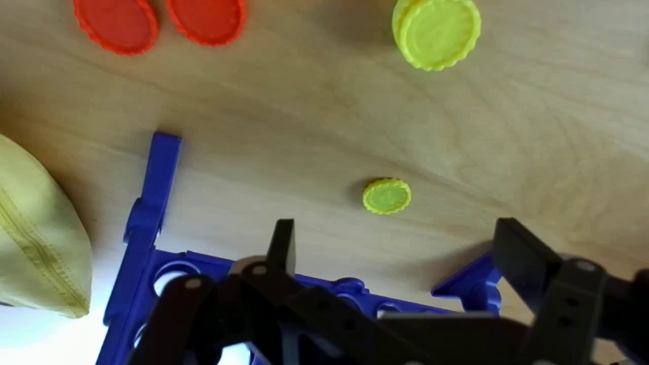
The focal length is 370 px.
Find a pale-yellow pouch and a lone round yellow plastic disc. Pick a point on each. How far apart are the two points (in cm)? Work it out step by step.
Pale-yellow pouch: at (43, 233), depth: about 23.5 cm
Lone round yellow plastic disc: at (386, 196), depth: about 24.6 cm
Offset across the image: about 22.0 cm
Depth offset = 24.6 - 23.5 = 1.1 cm
Straight-line distance = sqrt(offset across the image^2 + depth offset^2) = sqrt(22.0^2 + 1.1^2) = 22.0 cm
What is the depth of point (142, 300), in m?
0.193
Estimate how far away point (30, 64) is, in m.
0.178
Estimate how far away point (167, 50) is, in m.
0.174
